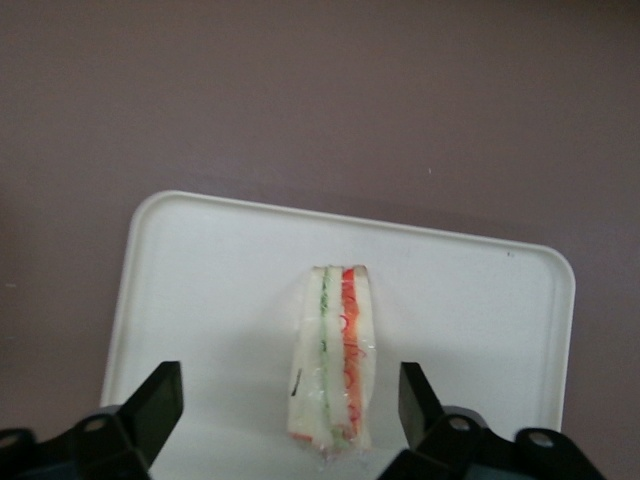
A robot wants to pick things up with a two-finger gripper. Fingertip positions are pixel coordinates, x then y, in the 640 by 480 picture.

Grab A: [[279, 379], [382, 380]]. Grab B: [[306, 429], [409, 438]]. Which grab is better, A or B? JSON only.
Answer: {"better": "A", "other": "finger_hits_object"}

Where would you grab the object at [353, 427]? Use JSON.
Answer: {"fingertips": [[282, 349], [386, 358]]}

